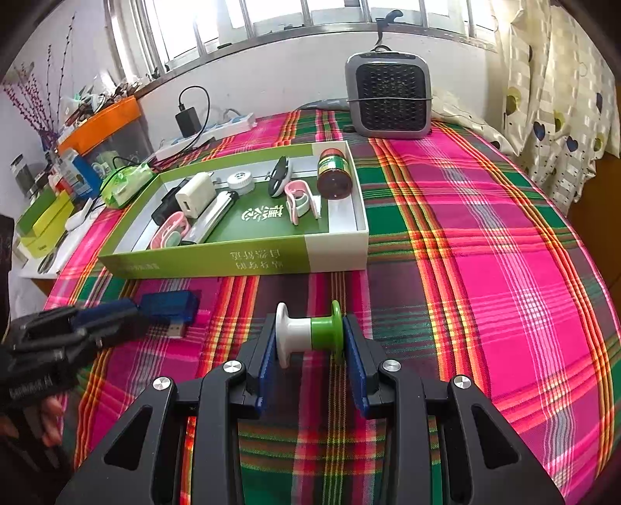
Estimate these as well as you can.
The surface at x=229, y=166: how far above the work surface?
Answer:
around 0.029 meters
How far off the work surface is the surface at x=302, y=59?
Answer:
around 0.131 meters
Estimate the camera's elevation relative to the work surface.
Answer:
around 0.129 meters
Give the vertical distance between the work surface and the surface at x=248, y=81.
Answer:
around 0.104 meters
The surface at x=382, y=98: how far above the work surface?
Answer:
around 0.065 meters
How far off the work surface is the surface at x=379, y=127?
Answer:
around 0.022 meters
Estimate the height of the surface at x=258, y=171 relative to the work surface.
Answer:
around 0.016 meters
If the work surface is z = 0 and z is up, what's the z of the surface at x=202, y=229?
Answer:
around 0.016 meters
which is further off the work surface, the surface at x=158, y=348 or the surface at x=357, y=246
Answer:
the surface at x=357, y=246
